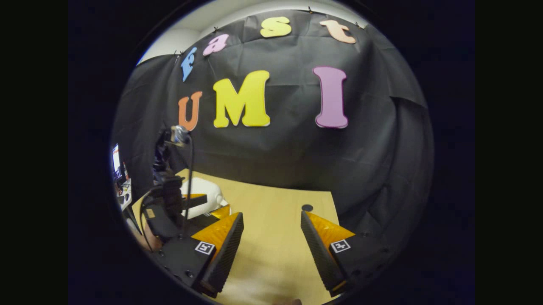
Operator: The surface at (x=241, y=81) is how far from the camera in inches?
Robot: 24.7 inches
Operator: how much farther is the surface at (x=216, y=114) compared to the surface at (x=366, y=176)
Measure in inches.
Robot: 4.9 inches
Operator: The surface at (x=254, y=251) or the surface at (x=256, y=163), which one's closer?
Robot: the surface at (x=254, y=251)
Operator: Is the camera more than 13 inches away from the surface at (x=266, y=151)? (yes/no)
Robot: yes
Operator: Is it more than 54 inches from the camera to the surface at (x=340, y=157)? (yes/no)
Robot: no
